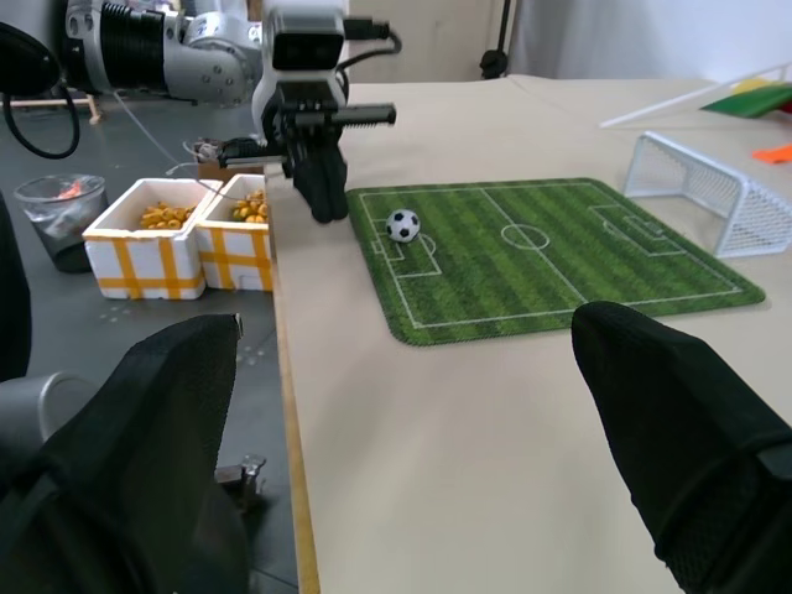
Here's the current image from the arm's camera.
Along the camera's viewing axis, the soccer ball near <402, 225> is 31.8 cm out.
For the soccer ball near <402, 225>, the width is 2.2 cm.
